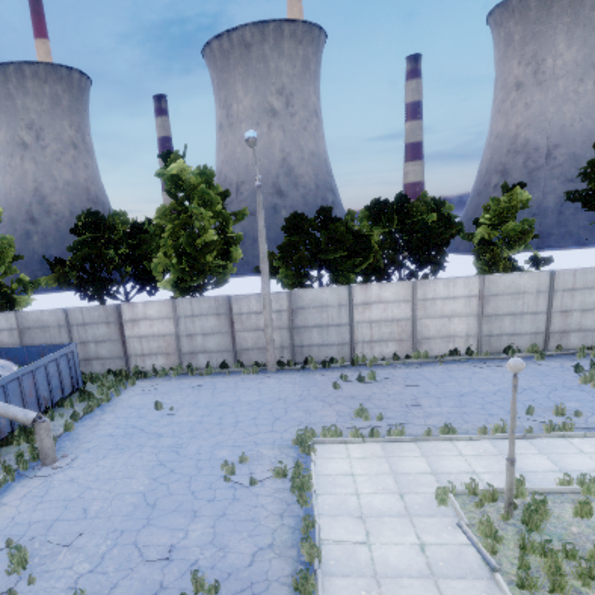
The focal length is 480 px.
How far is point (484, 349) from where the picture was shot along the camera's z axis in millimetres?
24255

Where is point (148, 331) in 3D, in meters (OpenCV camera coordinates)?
(-7.72, 1.78, 24.10)

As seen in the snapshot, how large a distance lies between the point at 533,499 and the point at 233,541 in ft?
21.5

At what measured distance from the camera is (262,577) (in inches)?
335

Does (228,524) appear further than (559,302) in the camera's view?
No

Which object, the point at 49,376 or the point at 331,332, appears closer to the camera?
the point at 49,376

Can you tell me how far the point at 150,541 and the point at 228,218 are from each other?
17.6m

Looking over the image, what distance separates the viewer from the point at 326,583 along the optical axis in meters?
8.37

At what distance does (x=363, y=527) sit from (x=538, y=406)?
932cm

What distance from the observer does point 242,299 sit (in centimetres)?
2373

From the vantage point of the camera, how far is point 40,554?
9.04 metres

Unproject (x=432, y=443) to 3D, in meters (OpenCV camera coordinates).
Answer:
(3.86, 4.32, 14.40)

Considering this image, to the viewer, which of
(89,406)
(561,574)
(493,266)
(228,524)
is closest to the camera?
(561,574)

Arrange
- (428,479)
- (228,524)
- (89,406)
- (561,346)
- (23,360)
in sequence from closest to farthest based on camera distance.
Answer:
(228,524) < (428,479) < (89,406) < (23,360) < (561,346)

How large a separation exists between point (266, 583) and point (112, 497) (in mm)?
5303

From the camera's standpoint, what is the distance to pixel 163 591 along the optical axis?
808cm

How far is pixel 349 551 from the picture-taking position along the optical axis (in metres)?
9.30

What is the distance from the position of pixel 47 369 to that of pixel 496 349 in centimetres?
2034

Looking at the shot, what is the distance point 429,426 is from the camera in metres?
15.7

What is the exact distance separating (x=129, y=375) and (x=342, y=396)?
11425mm

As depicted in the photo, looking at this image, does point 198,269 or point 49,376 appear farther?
point 198,269

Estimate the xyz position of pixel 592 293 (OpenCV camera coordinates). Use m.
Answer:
(12.84, 0.07, 23.89)

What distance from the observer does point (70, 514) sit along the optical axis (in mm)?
10716
